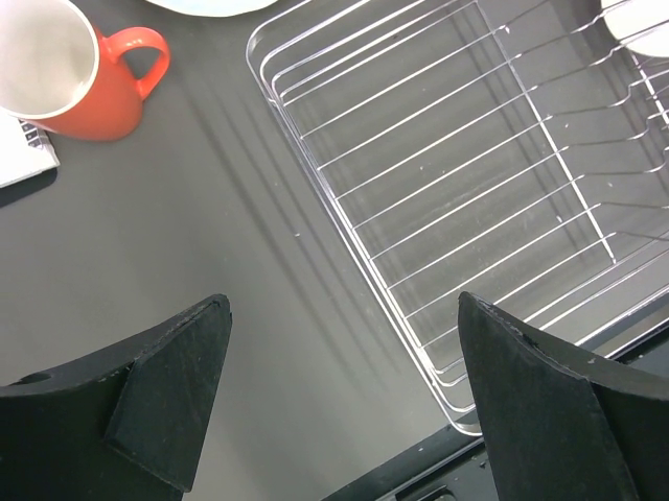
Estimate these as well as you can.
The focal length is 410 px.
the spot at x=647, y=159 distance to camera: 39.3 cm
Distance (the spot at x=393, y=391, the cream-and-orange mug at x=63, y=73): 39.4 cm
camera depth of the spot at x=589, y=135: 38.9 cm
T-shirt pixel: Can't see any T-shirt
